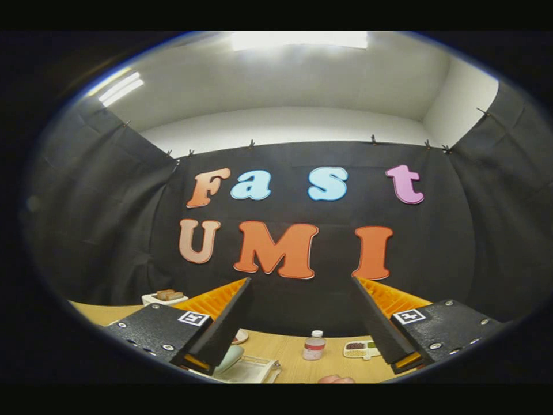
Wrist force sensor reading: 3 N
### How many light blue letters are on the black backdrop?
There are two light blue letters.

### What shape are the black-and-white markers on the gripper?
The markers are square.

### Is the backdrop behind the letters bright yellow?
No, it's black.

### depth check: pixel (310, 127) beyond pixel (149, 132)? Write 1 for yes and 0 for no.
0

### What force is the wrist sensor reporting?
3 N

